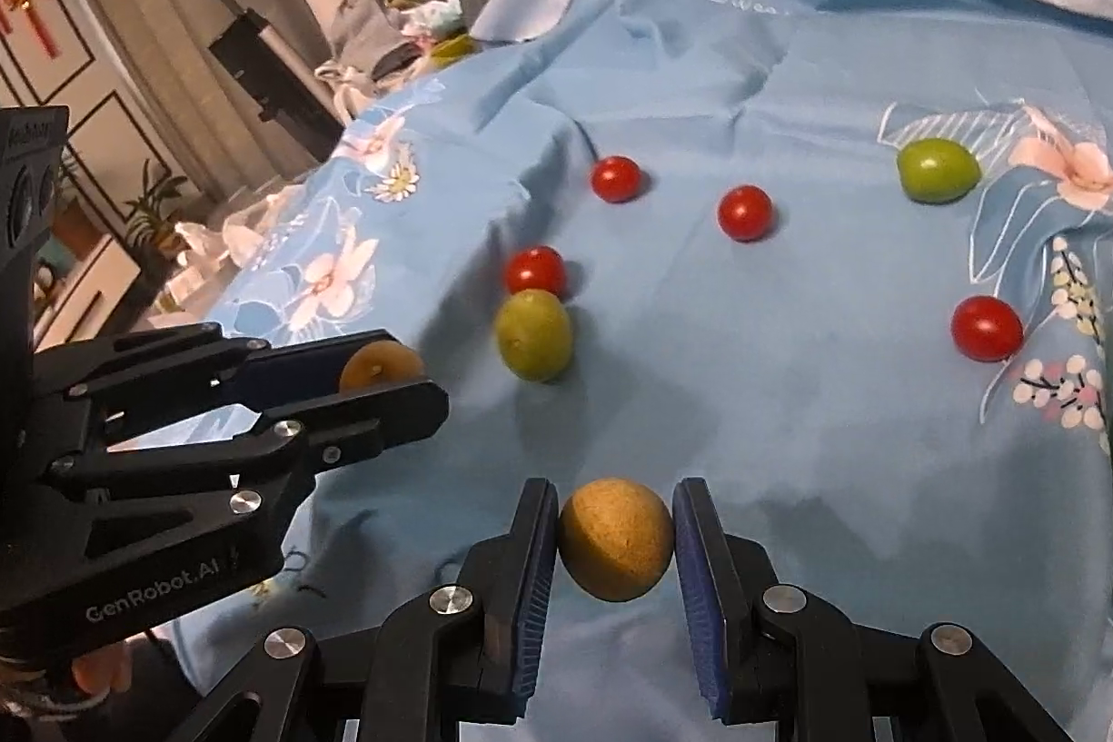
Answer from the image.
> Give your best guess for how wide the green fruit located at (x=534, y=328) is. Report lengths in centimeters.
~3.2 cm.
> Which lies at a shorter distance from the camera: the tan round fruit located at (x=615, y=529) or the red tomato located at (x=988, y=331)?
The tan round fruit.
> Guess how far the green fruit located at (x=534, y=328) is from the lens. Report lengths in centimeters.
~23.9 cm.
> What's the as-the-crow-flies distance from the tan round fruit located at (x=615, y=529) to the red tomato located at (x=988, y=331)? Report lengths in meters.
~0.166 m.
